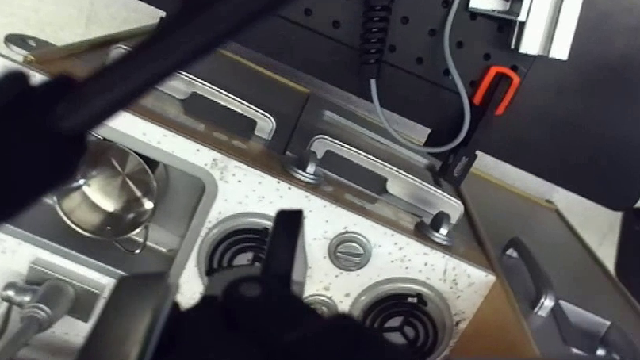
### the depth at pixel 405,70? Tell me briefly.
49.3 cm, roughly.

### What's the range from the camera to pixel 331,24? Answer in a sentence.
That's 49.0 cm.

### What's the range from the camera to pixel 392,81? Tell me briefly.
Looks like 49.9 cm.

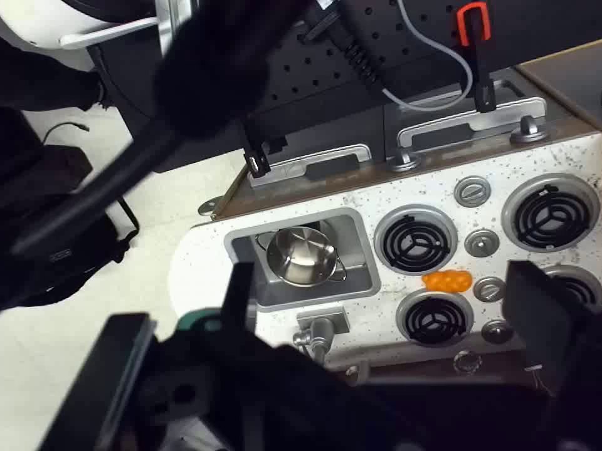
### the depth at pixel 138,71? Tell me briefly.
57.8 cm, roughly.

### What's the range from the camera to pixel 395,156? Answer in a sentence.
That's 78.1 cm.

### What's the range from the camera to pixel 151,39? Tell me briefly.
Looks like 55.9 cm.

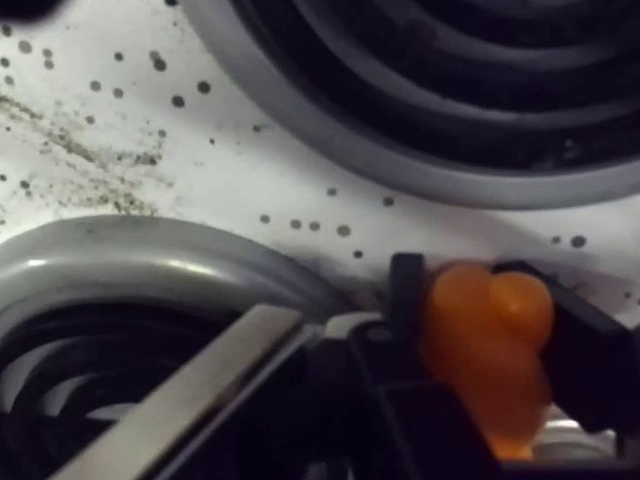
### the depth at pixel 490,96? Tell me briefly.
12.4 cm, roughly.

### What's the range from the camera to pixel 166,370? Answer in a sentence.
That's 17.9 cm.

### What's the range from the camera to pixel 96,436? Tell me briefly.
Looks like 19.7 cm.

